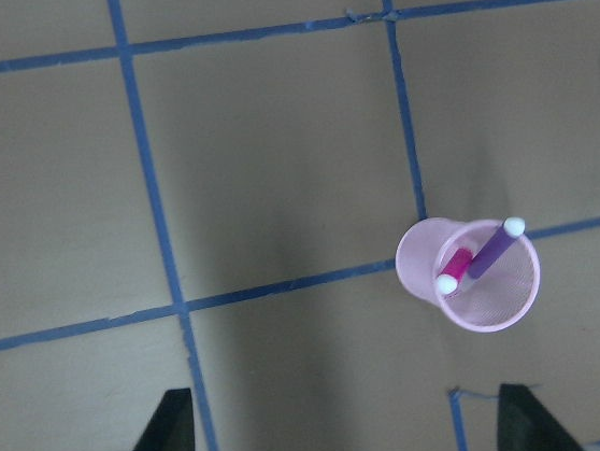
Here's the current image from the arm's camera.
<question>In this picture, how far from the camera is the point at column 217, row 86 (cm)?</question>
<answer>Its depth is about 44.7 cm.</answer>
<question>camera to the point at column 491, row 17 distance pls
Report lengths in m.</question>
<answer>Roughly 0.480 m.</answer>
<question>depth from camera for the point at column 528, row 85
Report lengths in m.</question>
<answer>About 0.489 m.</answer>
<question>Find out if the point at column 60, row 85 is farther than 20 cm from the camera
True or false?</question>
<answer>True.</answer>
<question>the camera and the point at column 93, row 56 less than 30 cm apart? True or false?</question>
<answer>False.</answer>
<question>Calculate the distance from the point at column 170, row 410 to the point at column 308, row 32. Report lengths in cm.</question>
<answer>39.7 cm</answer>
